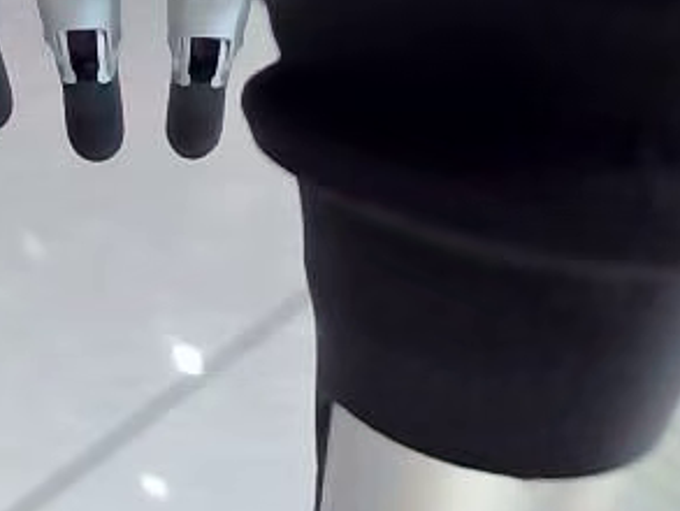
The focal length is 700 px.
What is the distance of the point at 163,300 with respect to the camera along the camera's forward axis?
27.41 inches

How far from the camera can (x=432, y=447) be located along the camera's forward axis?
0.232 feet

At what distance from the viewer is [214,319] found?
694 millimetres

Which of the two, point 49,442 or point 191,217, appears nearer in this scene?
point 49,442

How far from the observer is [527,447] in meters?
0.068

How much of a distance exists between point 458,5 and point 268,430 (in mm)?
594

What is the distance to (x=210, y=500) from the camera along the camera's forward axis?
1.800ft

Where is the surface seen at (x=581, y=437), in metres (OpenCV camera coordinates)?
(0.021, 0.016, 0.067)

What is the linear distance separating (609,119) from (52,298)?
26.94 inches

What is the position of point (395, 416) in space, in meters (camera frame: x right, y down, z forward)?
(0.005, 0.016, 0.071)

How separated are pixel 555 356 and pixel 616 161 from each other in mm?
18

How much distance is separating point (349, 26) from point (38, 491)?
55.5 centimetres

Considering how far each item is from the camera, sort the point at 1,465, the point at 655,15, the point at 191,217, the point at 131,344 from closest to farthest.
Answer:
the point at 655,15 < the point at 1,465 < the point at 131,344 < the point at 191,217

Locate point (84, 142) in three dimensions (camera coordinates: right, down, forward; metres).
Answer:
(-0.072, -0.032, 0.189)

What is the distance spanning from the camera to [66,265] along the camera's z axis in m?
0.700

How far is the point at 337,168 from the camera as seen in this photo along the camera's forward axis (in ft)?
0.187

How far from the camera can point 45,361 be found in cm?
60.5

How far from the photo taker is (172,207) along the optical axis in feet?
2.653

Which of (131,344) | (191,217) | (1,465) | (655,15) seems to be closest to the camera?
(655,15)

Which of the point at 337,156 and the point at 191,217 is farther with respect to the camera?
the point at 191,217

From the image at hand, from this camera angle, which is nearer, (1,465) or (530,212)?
(530,212)

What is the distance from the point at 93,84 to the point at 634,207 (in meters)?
0.156
